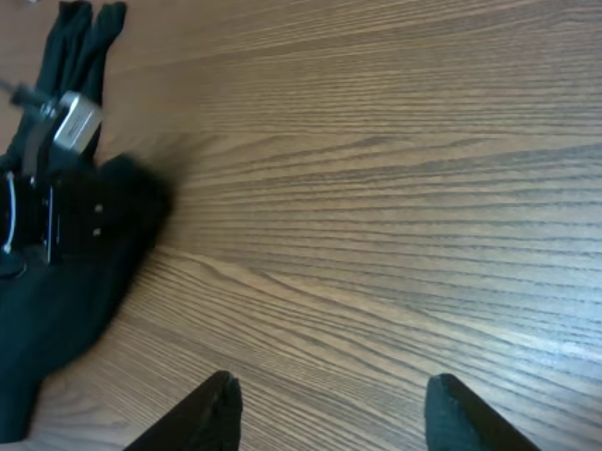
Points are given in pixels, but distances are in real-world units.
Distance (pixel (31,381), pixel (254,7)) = 46.7 cm.
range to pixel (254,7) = 48.0 cm.
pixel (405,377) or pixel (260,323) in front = Pixel (405,377).
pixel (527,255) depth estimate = 26.4 cm.
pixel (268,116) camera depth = 42.5 cm.
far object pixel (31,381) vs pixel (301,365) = Pixel (31,381).
